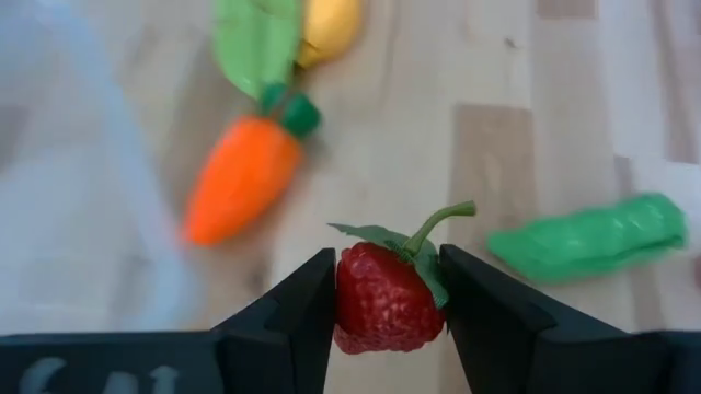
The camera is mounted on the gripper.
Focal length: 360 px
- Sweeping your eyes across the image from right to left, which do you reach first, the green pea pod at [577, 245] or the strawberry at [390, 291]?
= the green pea pod
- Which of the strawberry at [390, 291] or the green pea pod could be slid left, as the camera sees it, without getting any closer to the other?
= the strawberry
